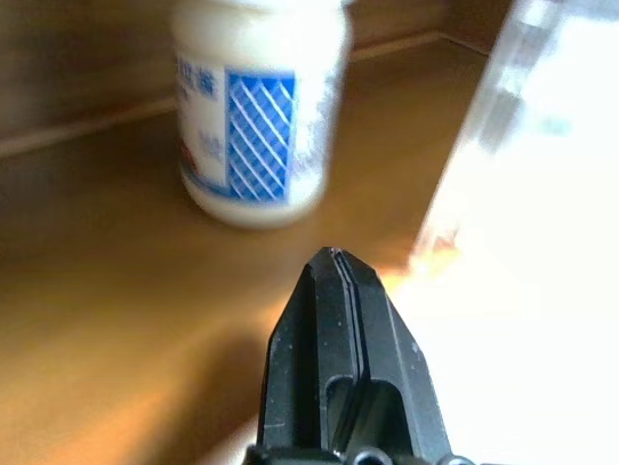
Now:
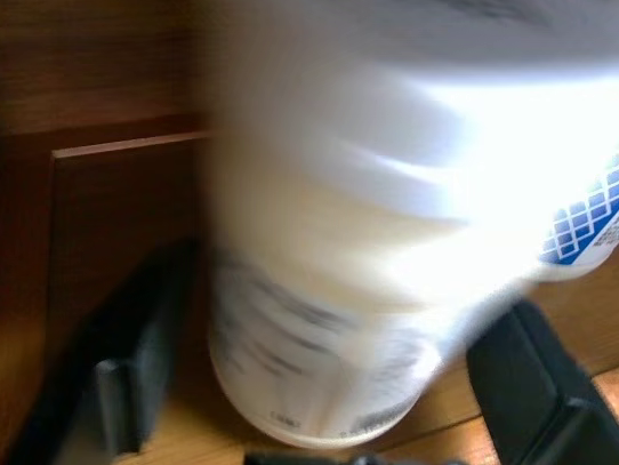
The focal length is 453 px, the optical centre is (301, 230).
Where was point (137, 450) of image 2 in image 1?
out of view
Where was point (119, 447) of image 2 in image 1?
out of view
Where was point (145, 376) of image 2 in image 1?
on the gripper
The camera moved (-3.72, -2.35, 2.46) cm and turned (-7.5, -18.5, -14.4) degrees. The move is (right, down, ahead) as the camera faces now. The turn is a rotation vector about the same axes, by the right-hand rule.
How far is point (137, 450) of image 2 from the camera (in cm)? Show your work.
In image 1: out of view, so can't triangulate
Depth: about 7.8 cm
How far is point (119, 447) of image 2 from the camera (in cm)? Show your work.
In image 1: out of view, so can't triangulate
Depth: about 7.5 cm
